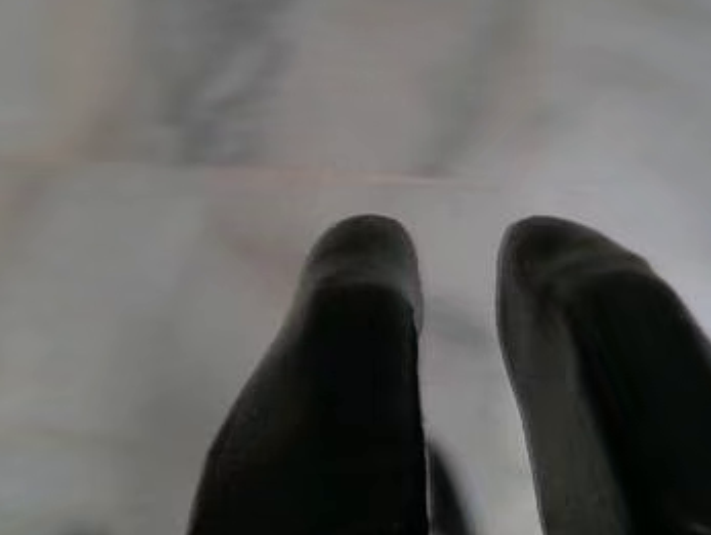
Depth of point x=50, y=126 from the viewer, in centimeters?
77.3 cm
How far into the scene is point x=439, y=3, counting from the camera, in centimeters?
74.9 cm
How far is point x=105, y=298 from me, looking through this camera, in centimeters?
74.9 cm
Report the depth value at point x=193, y=58. In centimeters, please.
76.3 cm
Point x=66, y=85 is how far from the camera, in centimeters?
77.4 cm
